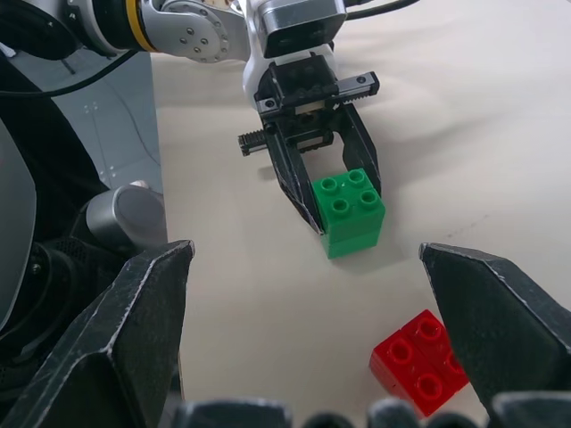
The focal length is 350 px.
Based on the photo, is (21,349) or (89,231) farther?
(89,231)

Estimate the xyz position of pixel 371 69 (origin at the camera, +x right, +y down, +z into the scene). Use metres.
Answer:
(0.075, -0.120, 0.293)

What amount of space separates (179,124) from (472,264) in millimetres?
266

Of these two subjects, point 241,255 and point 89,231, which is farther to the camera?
point 89,231

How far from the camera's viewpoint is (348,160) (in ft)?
0.722

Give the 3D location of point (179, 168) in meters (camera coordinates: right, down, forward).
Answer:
(-0.076, -0.033, 0.263)

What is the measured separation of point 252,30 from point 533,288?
0.181m

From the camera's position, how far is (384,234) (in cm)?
20.8

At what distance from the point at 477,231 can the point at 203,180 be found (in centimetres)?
17.8

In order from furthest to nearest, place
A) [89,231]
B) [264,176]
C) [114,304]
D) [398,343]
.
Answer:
[89,231] → [264,176] → [398,343] → [114,304]

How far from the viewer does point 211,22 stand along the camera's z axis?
0.837 feet

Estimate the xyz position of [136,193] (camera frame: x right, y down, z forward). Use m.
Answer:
(-0.177, -0.025, 0.430)

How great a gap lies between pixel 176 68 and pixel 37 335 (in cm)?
26.1

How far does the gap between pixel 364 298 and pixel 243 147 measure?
118 mm

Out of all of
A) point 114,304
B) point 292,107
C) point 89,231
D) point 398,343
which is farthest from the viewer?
point 89,231

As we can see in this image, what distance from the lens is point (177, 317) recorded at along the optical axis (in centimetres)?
8.5

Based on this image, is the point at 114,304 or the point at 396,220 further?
the point at 396,220

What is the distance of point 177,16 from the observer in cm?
25.1

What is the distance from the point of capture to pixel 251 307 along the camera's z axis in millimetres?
193

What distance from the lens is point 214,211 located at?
23.3cm

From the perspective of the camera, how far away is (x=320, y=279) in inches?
7.78

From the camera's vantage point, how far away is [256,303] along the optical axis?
194mm

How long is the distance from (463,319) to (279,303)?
120 mm
